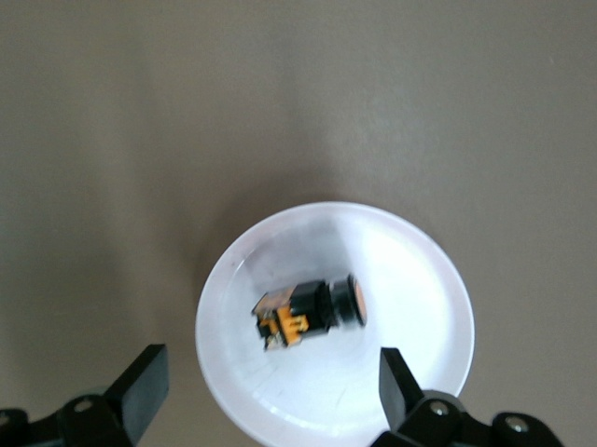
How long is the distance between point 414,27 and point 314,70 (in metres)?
0.068

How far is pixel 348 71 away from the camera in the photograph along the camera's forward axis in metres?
0.233

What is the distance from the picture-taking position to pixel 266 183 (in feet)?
0.811

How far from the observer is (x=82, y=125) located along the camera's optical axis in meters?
0.249

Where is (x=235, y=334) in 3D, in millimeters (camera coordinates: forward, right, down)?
(260, -47, 80)

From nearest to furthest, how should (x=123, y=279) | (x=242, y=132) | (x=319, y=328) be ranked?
(x=319, y=328)
(x=242, y=132)
(x=123, y=279)

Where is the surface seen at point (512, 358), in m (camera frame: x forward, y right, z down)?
(0.255, 0.151, 0.095)

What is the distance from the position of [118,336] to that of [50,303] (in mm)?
57

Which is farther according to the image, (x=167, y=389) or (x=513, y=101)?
(x=513, y=101)

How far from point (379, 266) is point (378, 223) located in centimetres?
3.2

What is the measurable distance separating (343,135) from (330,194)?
0.040 m

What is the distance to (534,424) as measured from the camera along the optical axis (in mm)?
95

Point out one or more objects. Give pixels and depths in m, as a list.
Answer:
- switch (312, 314): 0.219 m

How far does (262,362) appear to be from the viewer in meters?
0.264

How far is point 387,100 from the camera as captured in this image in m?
0.234

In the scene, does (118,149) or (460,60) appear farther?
(118,149)

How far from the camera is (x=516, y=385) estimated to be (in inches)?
10.13

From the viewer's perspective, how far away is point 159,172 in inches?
9.88
